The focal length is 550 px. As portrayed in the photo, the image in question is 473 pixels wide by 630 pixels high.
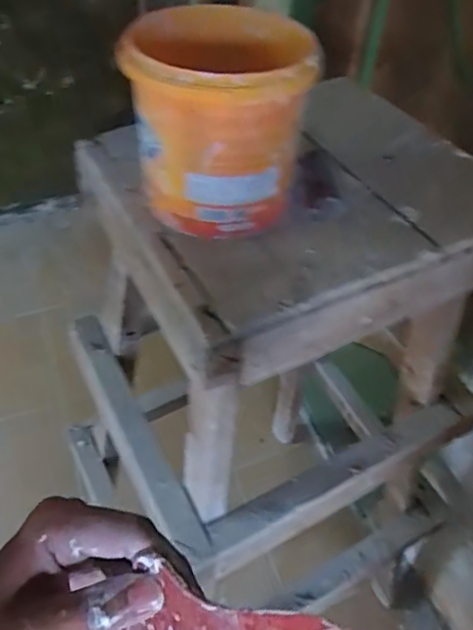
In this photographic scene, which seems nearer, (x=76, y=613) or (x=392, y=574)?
(x=76, y=613)

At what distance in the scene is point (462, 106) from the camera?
4.022ft

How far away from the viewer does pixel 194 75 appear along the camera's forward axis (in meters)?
0.390

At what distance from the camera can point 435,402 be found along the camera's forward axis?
0.792 m

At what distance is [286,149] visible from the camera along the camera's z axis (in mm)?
463

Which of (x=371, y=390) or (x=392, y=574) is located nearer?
(x=392, y=574)

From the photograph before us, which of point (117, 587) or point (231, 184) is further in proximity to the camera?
point (231, 184)

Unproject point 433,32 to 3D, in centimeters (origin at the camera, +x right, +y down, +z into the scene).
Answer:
(43.2, -61.8, 114.5)

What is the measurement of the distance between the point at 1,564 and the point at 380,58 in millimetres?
1252

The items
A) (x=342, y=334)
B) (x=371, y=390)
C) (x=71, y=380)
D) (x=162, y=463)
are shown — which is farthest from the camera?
(x=371, y=390)

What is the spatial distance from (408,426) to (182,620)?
578mm

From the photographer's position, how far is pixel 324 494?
2.354ft

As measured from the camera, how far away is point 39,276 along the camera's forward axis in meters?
1.857

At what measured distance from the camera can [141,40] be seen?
18.04 inches

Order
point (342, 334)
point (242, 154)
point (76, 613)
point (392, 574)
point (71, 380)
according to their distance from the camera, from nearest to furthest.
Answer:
1. point (76, 613)
2. point (242, 154)
3. point (342, 334)
4. point (392, 574)
5. point (71, 380)

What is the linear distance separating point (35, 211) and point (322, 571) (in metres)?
1.674

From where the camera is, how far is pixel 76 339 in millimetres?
854

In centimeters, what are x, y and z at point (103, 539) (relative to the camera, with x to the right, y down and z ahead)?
(-5.9, 9.8, 25.8)

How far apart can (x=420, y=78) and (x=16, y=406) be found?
53.19 inches

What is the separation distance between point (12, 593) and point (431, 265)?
16.68 inches

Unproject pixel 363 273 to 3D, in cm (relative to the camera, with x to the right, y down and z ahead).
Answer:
(11.4, -3.8, 48.9)

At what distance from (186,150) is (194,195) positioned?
4.3cm

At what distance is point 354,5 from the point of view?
1.208 meters
